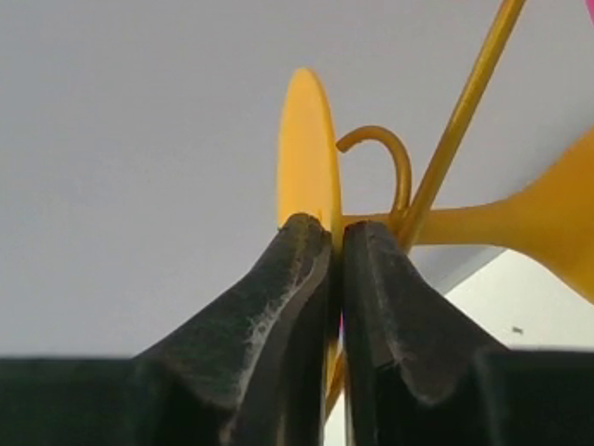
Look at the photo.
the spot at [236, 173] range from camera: 57.4 centimetres
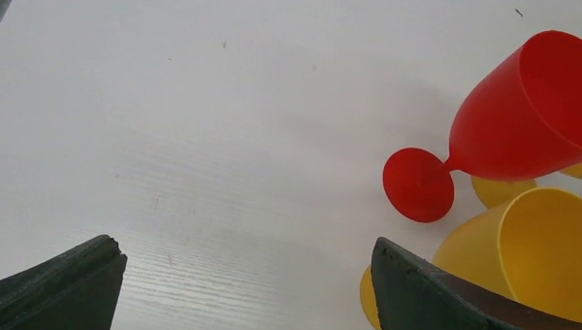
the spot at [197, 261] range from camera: 32.8 centimetres
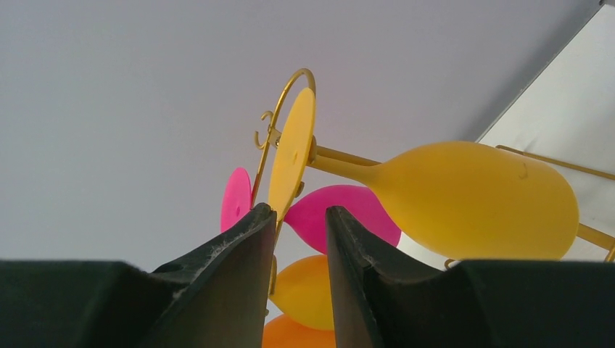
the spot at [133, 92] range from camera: 38.1 centimetres
